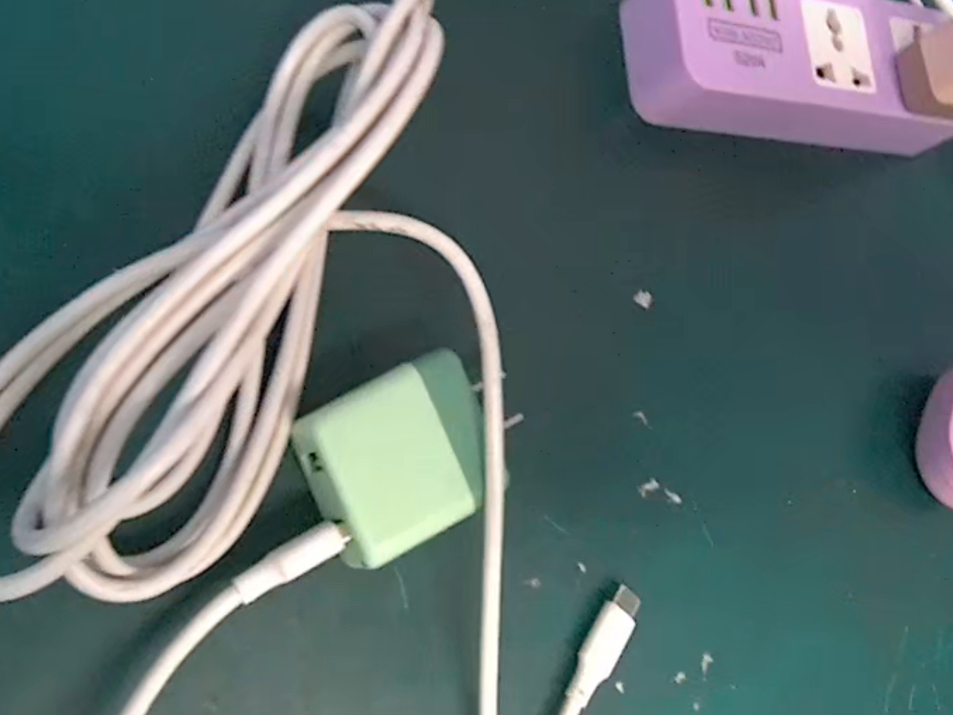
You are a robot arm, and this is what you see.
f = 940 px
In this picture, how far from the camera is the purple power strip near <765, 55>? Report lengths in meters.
0.329 m.
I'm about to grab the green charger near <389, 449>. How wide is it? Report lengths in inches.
1.8 in.
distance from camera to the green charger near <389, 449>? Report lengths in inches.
9.4 in.
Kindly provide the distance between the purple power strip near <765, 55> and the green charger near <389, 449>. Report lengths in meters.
0.186 m.
